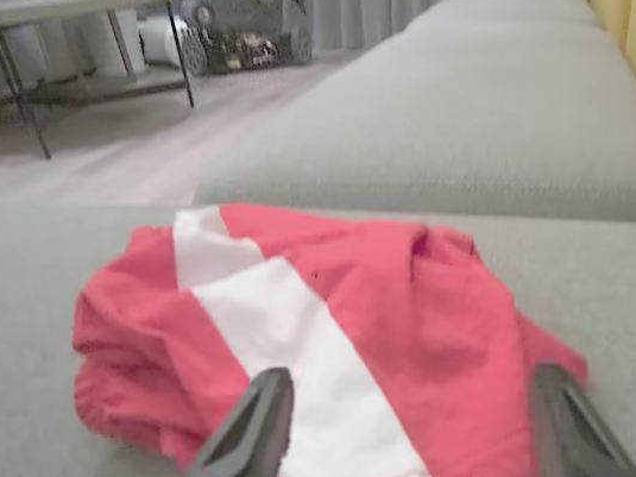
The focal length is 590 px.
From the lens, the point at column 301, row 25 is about three hundred forty-seven centimetres away.
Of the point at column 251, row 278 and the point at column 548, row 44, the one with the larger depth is the point at column 548, row 44.
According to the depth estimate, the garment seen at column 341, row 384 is seventeen centimetres from the camera.
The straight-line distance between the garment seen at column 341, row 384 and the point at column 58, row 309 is twenty-three centimetres.
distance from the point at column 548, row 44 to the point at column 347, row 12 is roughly two hundred eighty-nine centimetres
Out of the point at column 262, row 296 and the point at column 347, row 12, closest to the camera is the point at column 262, row 296.
